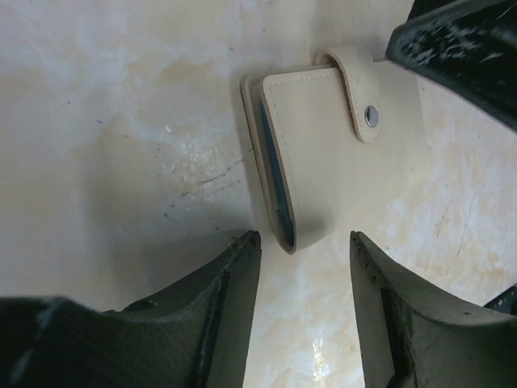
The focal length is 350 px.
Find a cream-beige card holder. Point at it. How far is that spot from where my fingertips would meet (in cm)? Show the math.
Where the fingertips would meet: at (302, 239), depth ~ 14.9 cm
Cream-beige card holder: at (335, 113), depth ~ 15.4 cm
Forward = object depth - fingertip depth = 15.4 - 14.9 = 0.5 cm
Right of the fingertips ~ 1.5 cm
Down from the fingertips ~ -5.5 cm
Straight-line distance = sqrt(forward**2 + right**2 + down**2) = sqrt(0.5**2 + 1.5**2 + (-5.5)**2) = 5.7 cm
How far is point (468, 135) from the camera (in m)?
0.272
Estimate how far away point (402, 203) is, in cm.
22.4
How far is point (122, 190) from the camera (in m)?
0.118
